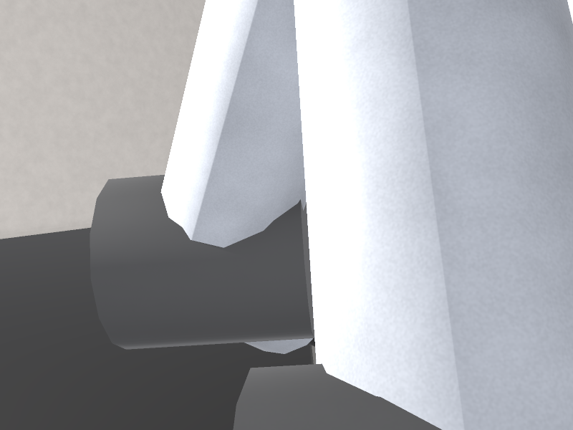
> What's the straight distance from point (344, 178) over to point (521, 269), in inches? Reply in plain English.
The estimated distance from point (521, 269) to point (344, 178) is 1.6 inches.
> Point (99, 367) nearer to the lens than point (344, 178)? Yes or no?
No
> Point (291, 65) to point (99, 367), how far, in inches? Reply in plain English.
Between point (291, 65) and point (99, 367), the distance is 26.3 inches.
> camera to point (571, 32) distance pls
In inches, please. Reply in plain English.
From the lens, point (571, 32) is about 5.7 inches away.
> Is the distance from the camera to point (59, 137) smaller than the distance from the camera to point (521, 269)? Yes or no?
No
